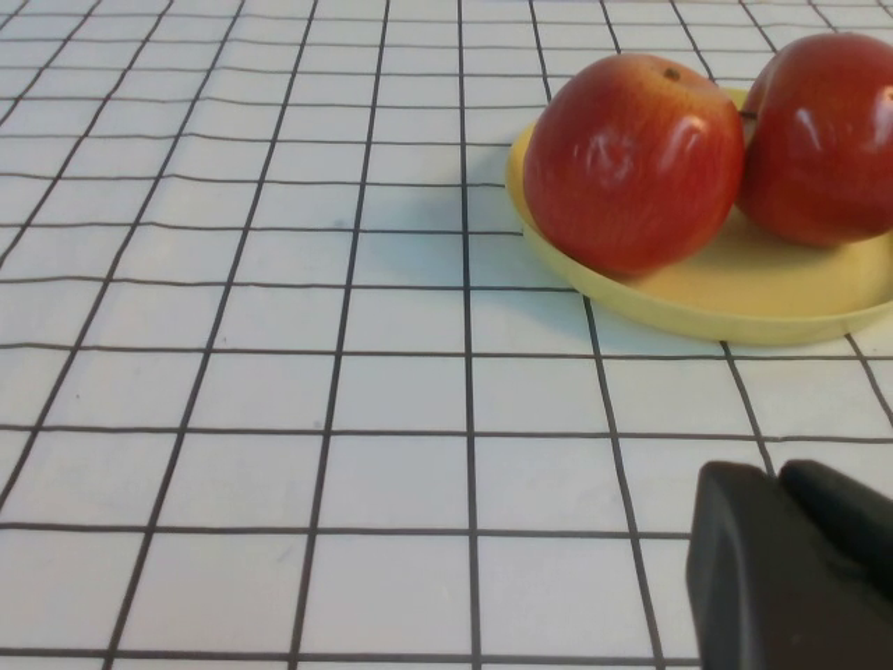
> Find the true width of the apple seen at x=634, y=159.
7.8 cm.
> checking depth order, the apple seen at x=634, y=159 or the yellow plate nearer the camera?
The apple.
